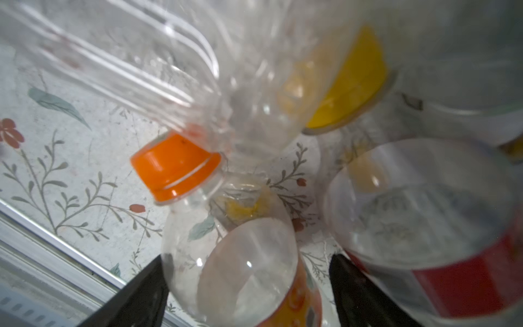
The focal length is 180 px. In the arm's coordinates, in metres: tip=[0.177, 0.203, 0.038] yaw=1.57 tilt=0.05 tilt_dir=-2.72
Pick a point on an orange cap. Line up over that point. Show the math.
Orange cap: pixel (173, 165)
Spot straight below the gripper: (251, 217)
Error right in the image ≈ -0.027 m
Error up in the image ≈ 0.056 m
Image right, in the arm's axes = (cos(yaw), sin(yaw)) = (cos(1.57), sin(1.57)) = (0.001, 1.000)
Image up, in the arm's axes = (-sin(yaw), cos(yaw)) = (-1.000, 0.001)
Move = error right × image right + error up × image up = -0.027 × (0.001, 1.000) + 0.056 × (-1.000, 0.001) = (-0.056, -0.027) m
Target = tip + move = (0.177, 0.203) + (-0.056, -0.027) = (0.121, 0.176) m
Length of the move = √((-0.056)² + (-0.027)²) = 0.062 m
Lined up already (within 0.02 m)? 0.062 ≥ 0.02, so no
